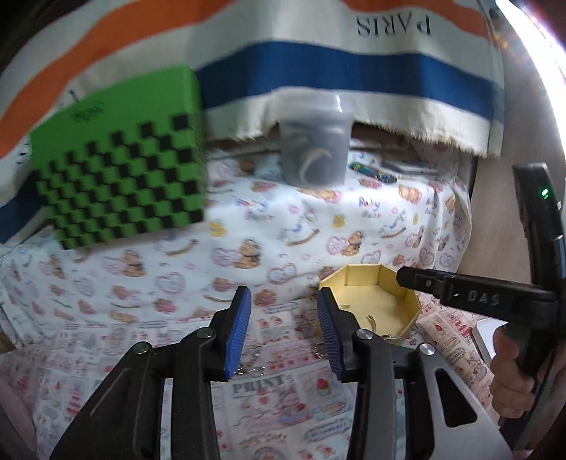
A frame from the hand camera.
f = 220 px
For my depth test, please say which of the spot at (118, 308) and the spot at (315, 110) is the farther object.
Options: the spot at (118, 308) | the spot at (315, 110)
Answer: the spot at (118, 308)
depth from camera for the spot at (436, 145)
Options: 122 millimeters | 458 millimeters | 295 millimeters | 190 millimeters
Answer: 295 millimeters
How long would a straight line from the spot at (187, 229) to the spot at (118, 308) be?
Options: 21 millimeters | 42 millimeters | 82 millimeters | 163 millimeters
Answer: 163 millimeters
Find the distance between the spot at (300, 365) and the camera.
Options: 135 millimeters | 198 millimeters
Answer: 198 millimeters
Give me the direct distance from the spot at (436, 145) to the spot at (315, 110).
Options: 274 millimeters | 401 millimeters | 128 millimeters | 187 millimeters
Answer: 274 millimeters
